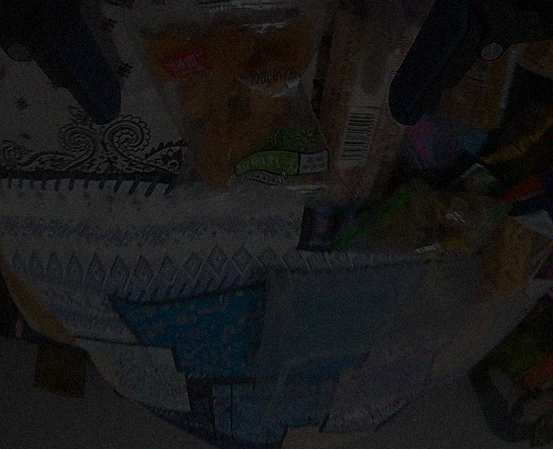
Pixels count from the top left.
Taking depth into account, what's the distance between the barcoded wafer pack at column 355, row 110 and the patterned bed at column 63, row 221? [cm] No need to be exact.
Looks like 18 cm.

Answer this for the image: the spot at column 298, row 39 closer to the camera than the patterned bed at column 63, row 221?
Yes

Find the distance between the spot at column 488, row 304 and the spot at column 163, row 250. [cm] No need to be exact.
It's about 26 cm.

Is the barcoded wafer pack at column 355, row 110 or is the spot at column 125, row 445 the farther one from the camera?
Probably the spot at column 125, row 445.

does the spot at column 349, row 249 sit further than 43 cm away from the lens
No

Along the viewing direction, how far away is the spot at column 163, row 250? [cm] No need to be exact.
Approximately 20 cm.

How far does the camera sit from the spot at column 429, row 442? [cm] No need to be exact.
I'd say 116 cm.

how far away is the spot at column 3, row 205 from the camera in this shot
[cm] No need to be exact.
Around 16 cm.

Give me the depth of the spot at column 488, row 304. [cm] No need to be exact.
It's roughly 23 cm from the lens.

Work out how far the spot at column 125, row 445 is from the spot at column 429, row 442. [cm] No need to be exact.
It's about 136 cm.

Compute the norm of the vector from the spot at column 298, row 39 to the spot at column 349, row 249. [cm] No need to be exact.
It comes to 14 cm.

